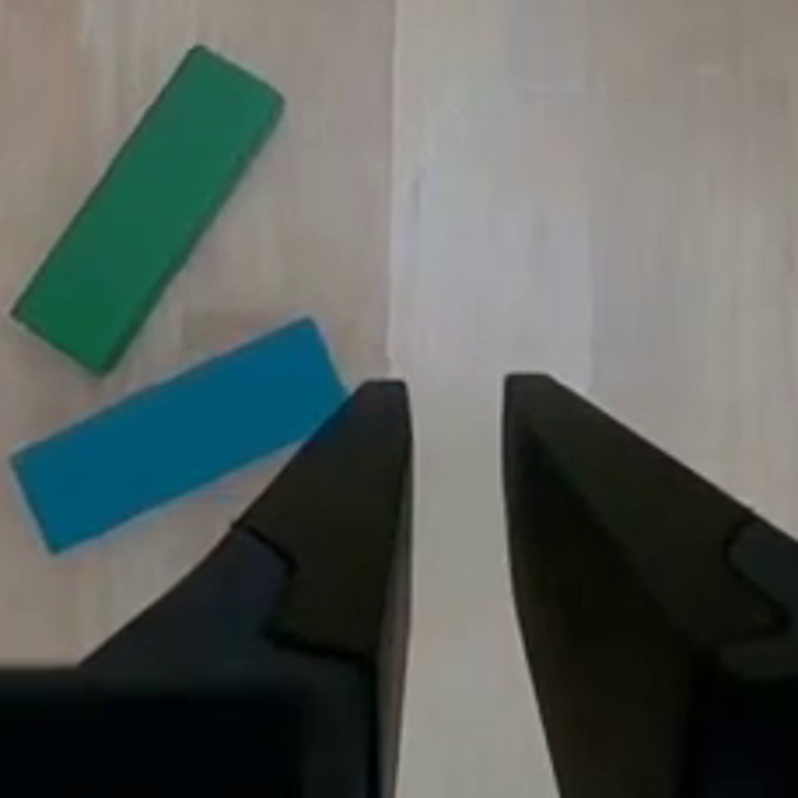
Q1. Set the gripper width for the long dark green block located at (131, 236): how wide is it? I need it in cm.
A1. 2.5 centimetres.

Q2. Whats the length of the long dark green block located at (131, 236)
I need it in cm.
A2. 7.3 centimetres.

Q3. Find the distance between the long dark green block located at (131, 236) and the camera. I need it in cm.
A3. 25.1 centimetres.

